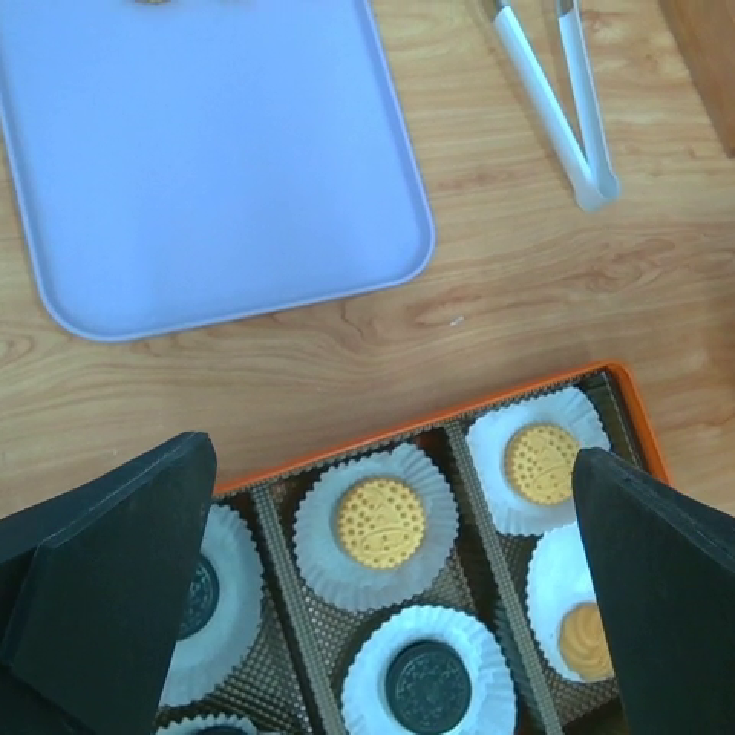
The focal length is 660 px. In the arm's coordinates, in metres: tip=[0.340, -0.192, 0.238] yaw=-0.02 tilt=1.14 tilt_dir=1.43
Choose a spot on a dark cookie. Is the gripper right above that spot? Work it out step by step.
Dark cookie: pixel (426, 680)
Going straight down, the gripper lands at: (286, 503)
Error right in the image: about 0.081 m
Error up in the image: about -0.088 m
Image right, in the arm's axes = (cos(yaw), sin(yaw)) = (cos(-0.02), sin(-0.02)) = (1.000, -0.020)
Image up, in the arm's axes = (-sin(yaw), cos(yaw)) = (0.020, 1.000)
Move = error right * image right + error up * image up = 0.081 * (1.000, -0.020) + (-0.088) * (0.020, 1.000) = (0.079, -0.090) m
Goal = tip + move = (0.340, -0.192) + (0.079, -0.090) = (0.419, -0.282) m
Distance to move = sqrt(0.079^2 + (-0.090)^2) = 0.120 m
Lined up (within 0.02 m)? 0.120 >= 0.02, so no
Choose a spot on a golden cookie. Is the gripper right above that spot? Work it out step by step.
Golden cookie: pixel (382, 513)
Going straight down, the gripper lands at: (286, 503)
Error right in the image: about 0.053 m
Error up in the image: about -0.003 m
Image right, in the arm's axes = (cos(yaw), sin(yaw)) = (cos(-0.02), sin(-0.02)) = (1.000, -0.020)
Image up, in the arm's axes = (-sin(yaw), cos(yaw)) = (0.020, 1.000)
Move = error right * image right + error up * image up = 0.053 * (1.000, -0.020) + (-0.003) * (0.020, 1.000) = (0.053, -0.004) m
Goal = tip + move = (0.340, -0.192) + (0.053, -0.004) = (0.393, -0.196) m
Distance to move = sqrt(0.053^2 + (-0.004)^2) = 0.053 m
Lined up (within 0.02 m)? 0.053 >= 0.02, so no
